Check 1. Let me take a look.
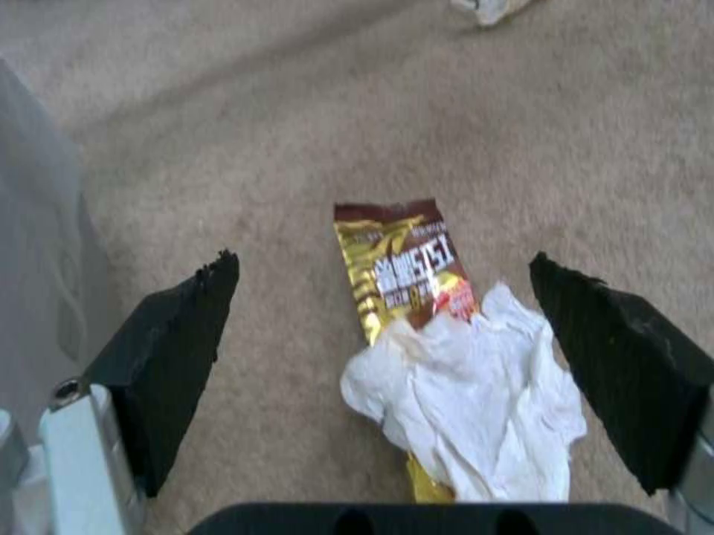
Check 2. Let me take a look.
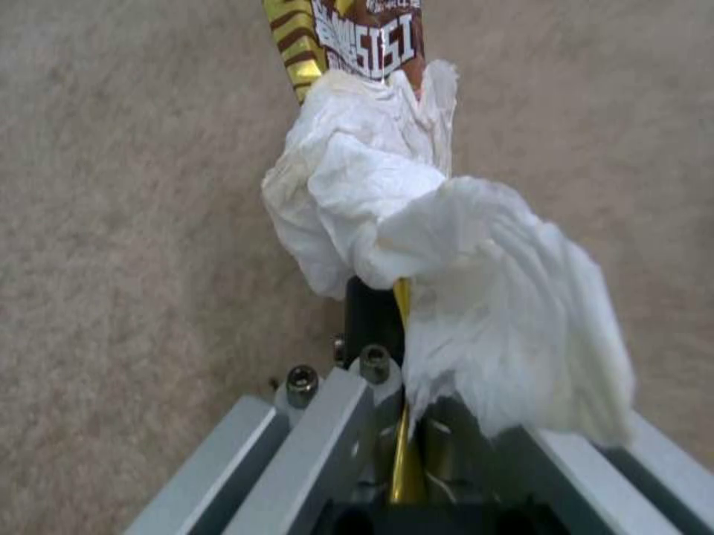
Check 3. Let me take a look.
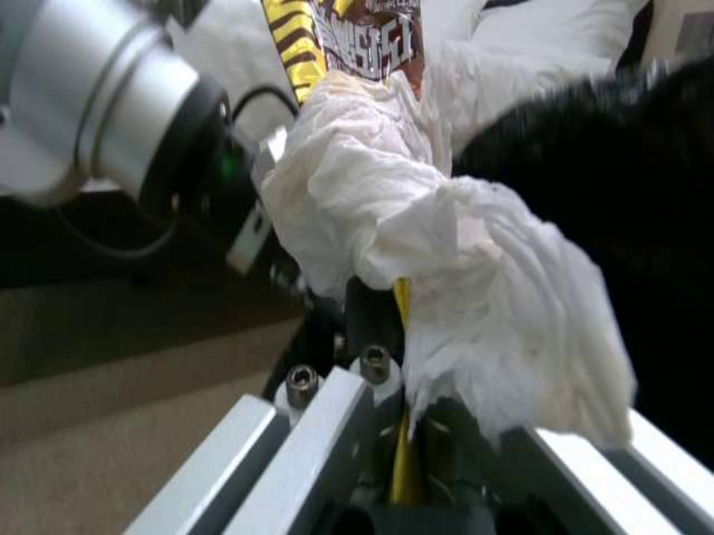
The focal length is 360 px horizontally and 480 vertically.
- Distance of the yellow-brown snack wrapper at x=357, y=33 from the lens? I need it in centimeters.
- 14.1cm
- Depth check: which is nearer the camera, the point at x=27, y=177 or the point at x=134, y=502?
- the point at x=27, y=177
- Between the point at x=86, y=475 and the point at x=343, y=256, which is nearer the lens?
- the point at x=343, y=256
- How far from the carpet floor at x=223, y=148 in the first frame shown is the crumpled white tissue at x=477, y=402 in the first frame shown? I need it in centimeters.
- 27.3cm
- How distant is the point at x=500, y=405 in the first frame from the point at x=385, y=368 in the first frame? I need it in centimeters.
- 5.5cm
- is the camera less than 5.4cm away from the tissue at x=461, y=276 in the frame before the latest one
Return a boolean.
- false
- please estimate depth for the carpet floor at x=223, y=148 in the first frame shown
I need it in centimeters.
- 32.8cm
